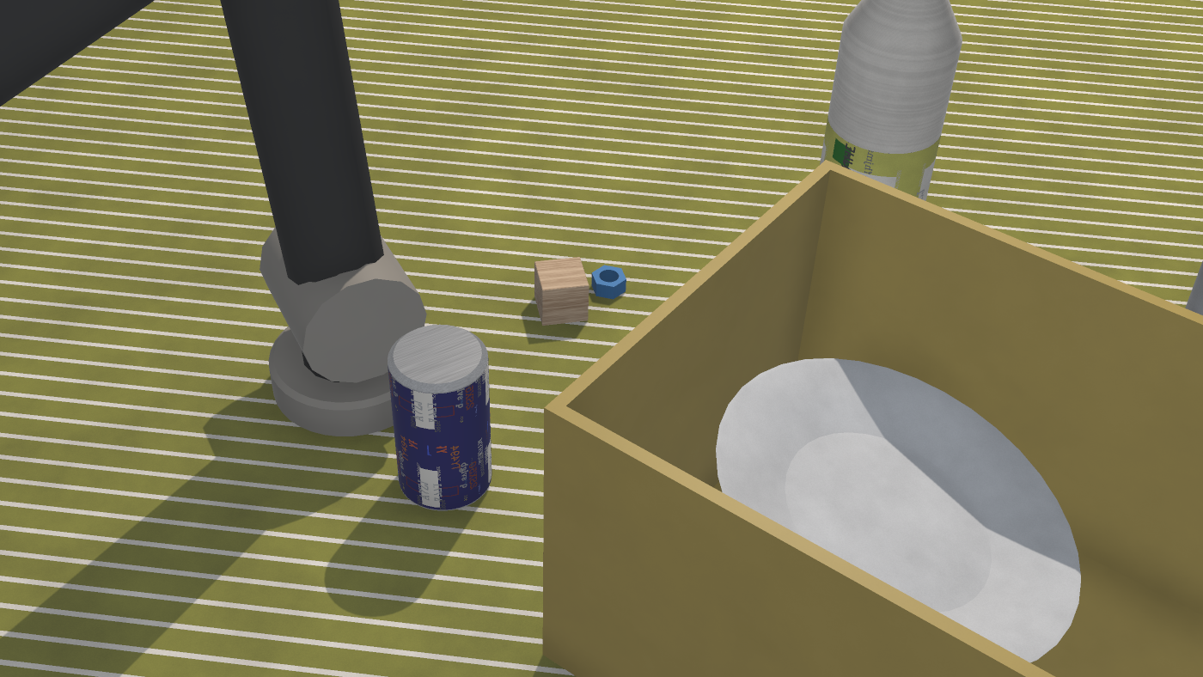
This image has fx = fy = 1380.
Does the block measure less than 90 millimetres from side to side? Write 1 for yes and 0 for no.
1
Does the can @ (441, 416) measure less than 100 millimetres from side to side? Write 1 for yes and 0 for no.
1
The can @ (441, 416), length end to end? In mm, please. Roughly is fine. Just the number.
132
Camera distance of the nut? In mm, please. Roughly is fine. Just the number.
1138
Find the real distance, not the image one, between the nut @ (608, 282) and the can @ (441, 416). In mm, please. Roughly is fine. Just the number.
281
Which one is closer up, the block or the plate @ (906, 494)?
plate
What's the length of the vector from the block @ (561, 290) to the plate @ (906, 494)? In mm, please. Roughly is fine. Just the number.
351
